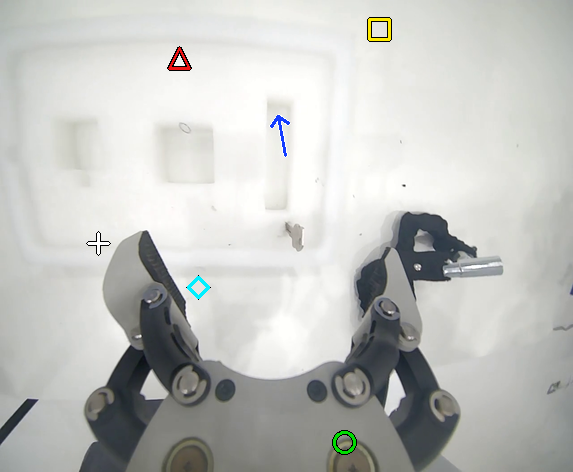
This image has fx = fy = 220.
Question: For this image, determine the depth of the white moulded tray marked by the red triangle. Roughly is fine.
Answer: 16 centimetres

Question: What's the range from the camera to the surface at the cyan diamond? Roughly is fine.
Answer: 25 centimetres

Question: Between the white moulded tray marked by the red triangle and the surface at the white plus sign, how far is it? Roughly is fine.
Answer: 17 centimetres

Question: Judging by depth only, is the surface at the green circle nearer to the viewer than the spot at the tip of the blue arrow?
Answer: yep

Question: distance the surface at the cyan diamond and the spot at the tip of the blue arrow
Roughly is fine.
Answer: 21 centimetres

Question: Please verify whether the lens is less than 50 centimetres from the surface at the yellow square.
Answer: yep

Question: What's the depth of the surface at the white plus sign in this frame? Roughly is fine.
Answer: 19 centimetres

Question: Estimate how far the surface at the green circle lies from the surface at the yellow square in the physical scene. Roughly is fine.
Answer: 31 centimetres

